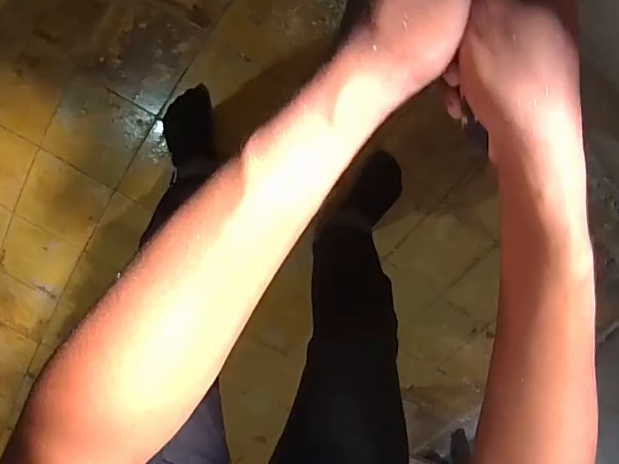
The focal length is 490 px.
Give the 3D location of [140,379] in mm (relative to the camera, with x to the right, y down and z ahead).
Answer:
(-78, 69, 212)

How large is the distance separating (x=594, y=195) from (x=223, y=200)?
1167 millimetres

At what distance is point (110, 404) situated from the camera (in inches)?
8.12

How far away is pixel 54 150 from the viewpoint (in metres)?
0.949

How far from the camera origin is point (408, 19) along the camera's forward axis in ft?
0.634

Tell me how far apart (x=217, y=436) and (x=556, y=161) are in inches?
19.34

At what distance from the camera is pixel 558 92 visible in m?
0.186

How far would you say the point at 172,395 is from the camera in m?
0.227

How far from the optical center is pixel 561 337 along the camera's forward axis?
0.721 ft

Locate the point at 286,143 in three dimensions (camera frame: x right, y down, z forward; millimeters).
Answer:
(-9, -39, 213)

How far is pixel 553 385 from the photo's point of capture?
229 mm

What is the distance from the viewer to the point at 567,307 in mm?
214

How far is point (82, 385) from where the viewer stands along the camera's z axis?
207 mm

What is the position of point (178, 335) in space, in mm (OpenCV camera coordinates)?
(-60, 47, 215)
